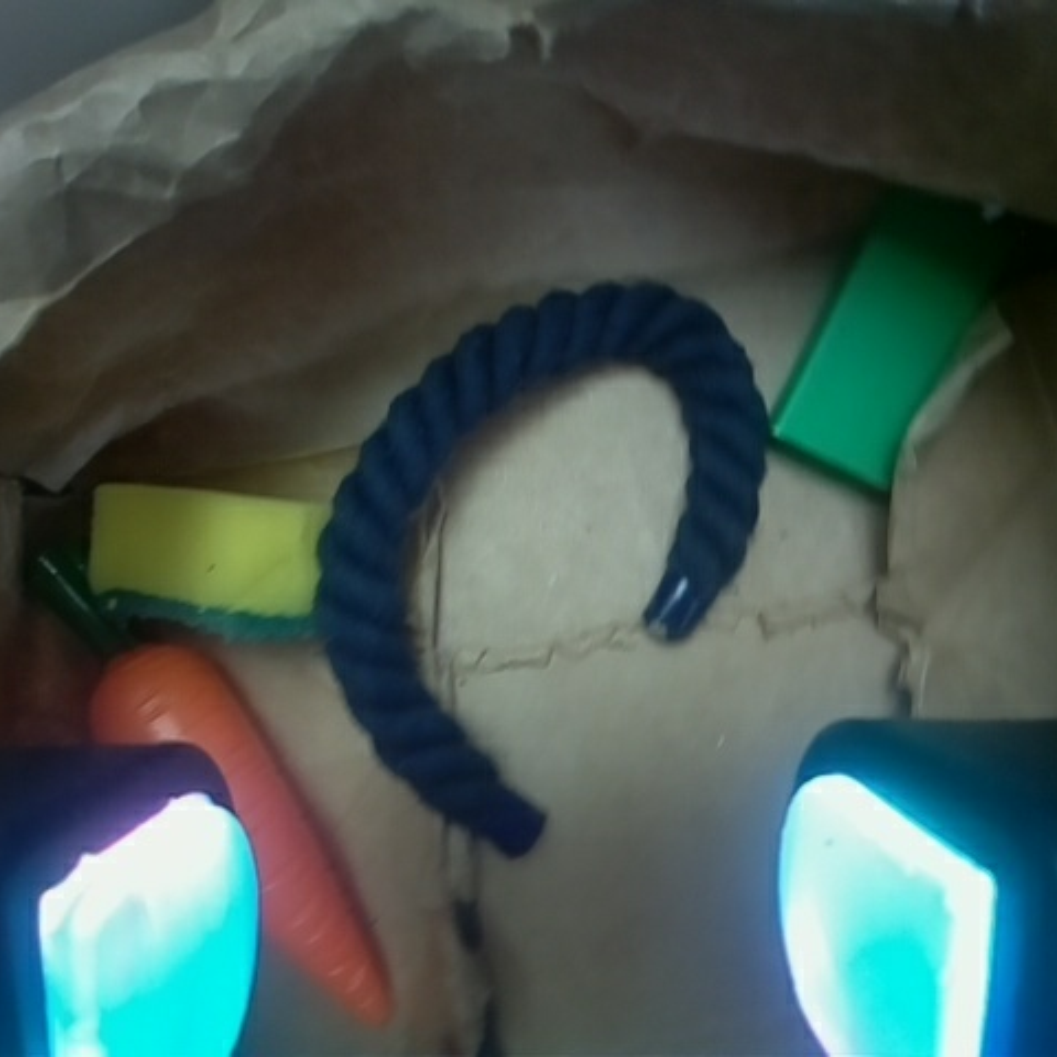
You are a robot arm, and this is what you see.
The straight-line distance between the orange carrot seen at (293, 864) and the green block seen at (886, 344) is 170 millimetres.
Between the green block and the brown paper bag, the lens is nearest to the brown paper bag.
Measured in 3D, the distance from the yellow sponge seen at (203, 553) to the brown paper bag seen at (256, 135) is 83 millimetres.
